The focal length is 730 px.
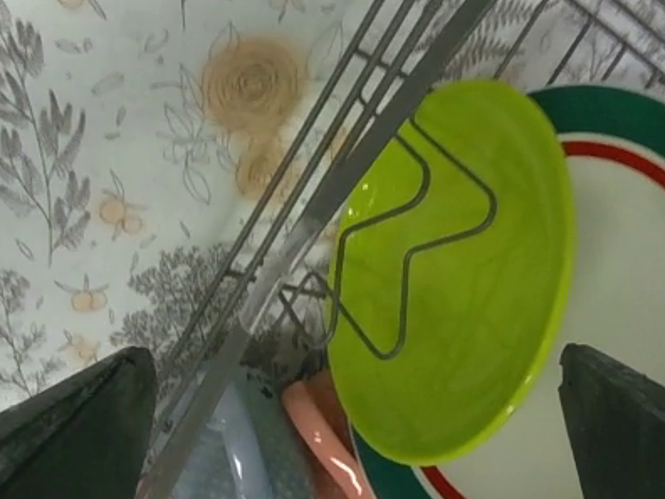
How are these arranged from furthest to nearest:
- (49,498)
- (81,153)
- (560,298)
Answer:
1. (81,153)
2. (560,298)
3. (49,498)

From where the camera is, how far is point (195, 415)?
241 millimetres

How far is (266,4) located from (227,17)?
0.016 metres

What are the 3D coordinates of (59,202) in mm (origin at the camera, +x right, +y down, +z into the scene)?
(-110, -19, 297)

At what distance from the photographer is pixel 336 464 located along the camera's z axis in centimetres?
32.7

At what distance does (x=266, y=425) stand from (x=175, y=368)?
0.076m

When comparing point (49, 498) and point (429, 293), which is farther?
point (429, 293)

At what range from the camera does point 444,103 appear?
291 millimetres

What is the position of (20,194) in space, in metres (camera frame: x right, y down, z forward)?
(-0.122, -0.022, 0.289)

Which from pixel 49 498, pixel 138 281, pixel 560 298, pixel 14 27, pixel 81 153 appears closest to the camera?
pixel 49 498

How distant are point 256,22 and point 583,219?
0.491 ft

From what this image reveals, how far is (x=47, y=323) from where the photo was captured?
32.7cm

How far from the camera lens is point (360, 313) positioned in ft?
1.001

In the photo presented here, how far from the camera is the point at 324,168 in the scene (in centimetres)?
33.9

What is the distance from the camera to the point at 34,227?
29.9 cm

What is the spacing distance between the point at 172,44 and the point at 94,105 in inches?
1.47

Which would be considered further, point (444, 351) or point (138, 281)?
point (138, 281)

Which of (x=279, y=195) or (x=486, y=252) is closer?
(x=486, y=252)

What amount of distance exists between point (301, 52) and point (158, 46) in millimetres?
58

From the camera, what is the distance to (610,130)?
276 mm

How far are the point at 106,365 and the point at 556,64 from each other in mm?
297

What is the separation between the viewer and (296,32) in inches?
11.63

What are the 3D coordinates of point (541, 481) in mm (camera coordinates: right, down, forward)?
(79, 88, 271)
